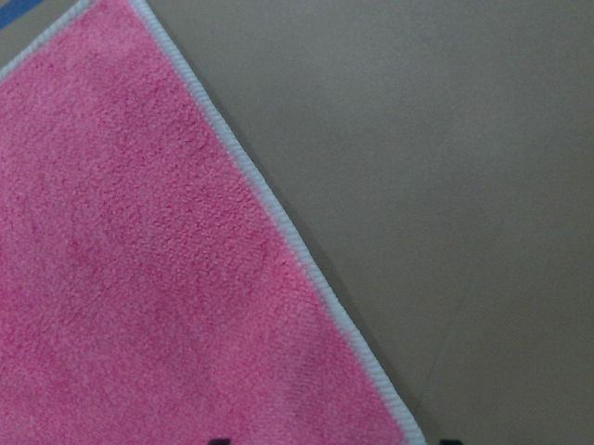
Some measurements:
**Pixel column 266, row 49 — depth? Report lengths in mm. Roughly is fine. Just the number.**
180

**From this vantage point, how far off is pixel column 343, row 191? Report lengths in mm. Roughly is fine. Just the number.**
172

**Quick one: depth of pixel column 300, row 290? Report lengths in mm. Roughly is fine. Just the number.**
171

